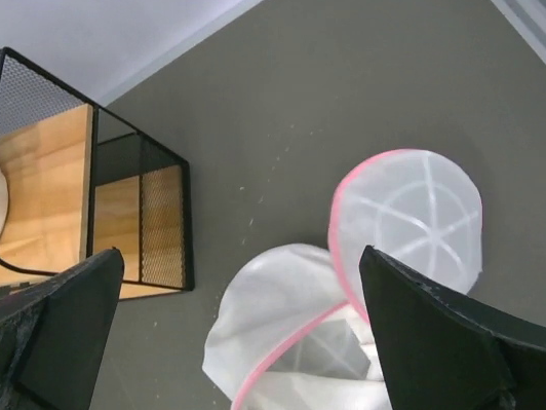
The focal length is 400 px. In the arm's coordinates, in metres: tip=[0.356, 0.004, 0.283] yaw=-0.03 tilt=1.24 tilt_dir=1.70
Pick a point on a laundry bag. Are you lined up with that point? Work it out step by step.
Laundry bag: pixel (282, 345)
Going straight down, the gripper lands at: (341, 298)
Error right in the picture: about -0.049 m
Error up in the picture: about -0.032 m
Picture right, in the arm's axes = (cos(yaw), sin(yaw)) = (cos(-0.03), sin(-0.03)) = (1.000, -0.030)
Picture up, in the arm's axes = (-sin(yaw), cos(yaw)) = (0.030, 1.000)
Move = error right * picture right + error up * picture up = -0.049 * (1.000, -0.030) + (-0.032) * (0.030, 1.000) = (-0.050, -0.031) m
Target = tip + move = (0.356, 0.004) + (-0.050, -0.031) = (0.306, -0.027) m
Distance to move = sqrt((-0.050)^2 + (-0.031)^2) = 0.059 m
Lined up (within 0.02 m)? 0.059 >= 0.02, so no
